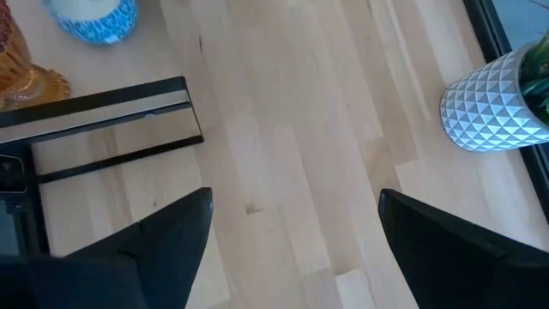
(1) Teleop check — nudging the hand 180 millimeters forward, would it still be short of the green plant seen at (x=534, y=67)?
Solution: yes
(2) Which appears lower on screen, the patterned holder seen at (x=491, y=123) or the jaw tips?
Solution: The jaw tips are lower in the image.
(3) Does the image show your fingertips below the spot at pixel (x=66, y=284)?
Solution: No.
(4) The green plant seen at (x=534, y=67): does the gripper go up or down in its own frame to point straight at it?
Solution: Go up.
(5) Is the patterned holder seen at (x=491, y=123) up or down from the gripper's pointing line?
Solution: You'd move down.
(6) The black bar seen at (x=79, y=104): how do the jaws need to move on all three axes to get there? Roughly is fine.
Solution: 146 millimeters to the left, 20 millimeters up and 96 millimeters forward.
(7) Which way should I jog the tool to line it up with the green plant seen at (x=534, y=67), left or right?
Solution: From what I can see, right.
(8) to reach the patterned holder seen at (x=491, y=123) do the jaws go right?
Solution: yes
